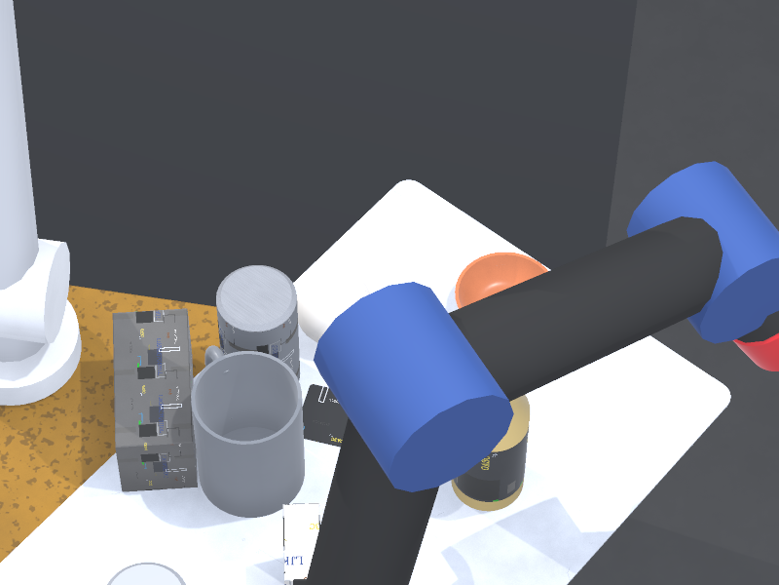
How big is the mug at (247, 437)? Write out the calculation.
Physical span ≈ 14.1 cm
Endpoints: (244, 351), (251, 516)
Span in the image = √((251 - 244)² + (516 - 351)²) = 165 px
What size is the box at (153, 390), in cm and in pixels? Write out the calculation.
Physical span ≈ 14.8 cm
Endpoints: (150, 311), (157, 489)
Span in the image = √((157 - 150)² + (489 - 311)²) = 178 px
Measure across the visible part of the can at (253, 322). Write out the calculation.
Physical span ≈ 6.4 cm
Endpoints: (218, 324), (297, 321)
Span in the image = √((297 - 218)² + (324 - 321)²) = 79 px
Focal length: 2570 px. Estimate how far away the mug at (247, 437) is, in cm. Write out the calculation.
Depth = focal length · physical span / span in the image = 2570 · 14.1 / 165 = 219.6 cm
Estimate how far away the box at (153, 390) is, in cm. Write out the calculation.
Depth = focal length · physical span / span in the image = 2570 · 14.8 / 178 = 213.7 cm
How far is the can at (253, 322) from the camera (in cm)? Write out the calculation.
Depth = focal length · physical span / span in the image = 2570 · 6.4 / 79 = 208.2 cm
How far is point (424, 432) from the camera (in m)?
1.50
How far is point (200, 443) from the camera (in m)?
2.06
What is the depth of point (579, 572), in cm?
306.1
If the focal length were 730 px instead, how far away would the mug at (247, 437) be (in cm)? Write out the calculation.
Depth = focal length · physical span / span in the image = 730 · 14.1 / 165 = 62.4 cm
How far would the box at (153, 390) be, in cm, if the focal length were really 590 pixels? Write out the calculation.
Depth = focal length · physical span / span in the image = 590 · 14.8 / 178 = 49.1 cm
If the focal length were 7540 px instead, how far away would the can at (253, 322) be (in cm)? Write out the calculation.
Depth = focal length · physical span / span in the image = 7540 · 6.4 / 79 = 610.8 cm
